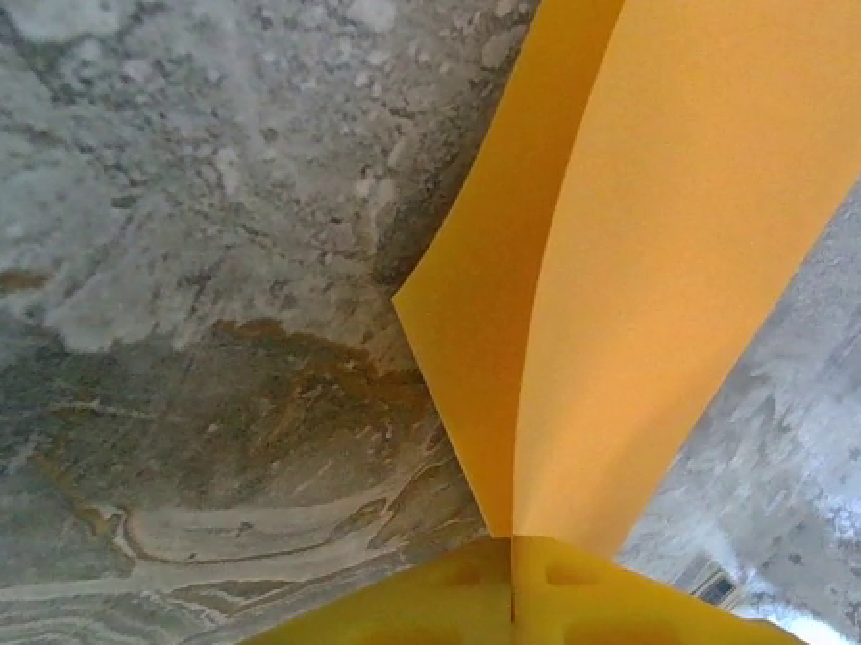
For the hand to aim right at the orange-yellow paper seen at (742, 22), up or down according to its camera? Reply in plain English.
Up in the wrist-cam view.
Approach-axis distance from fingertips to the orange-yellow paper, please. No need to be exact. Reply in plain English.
3 cm in the pointing direction.
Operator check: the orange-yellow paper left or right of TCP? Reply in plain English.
I'm going with right.
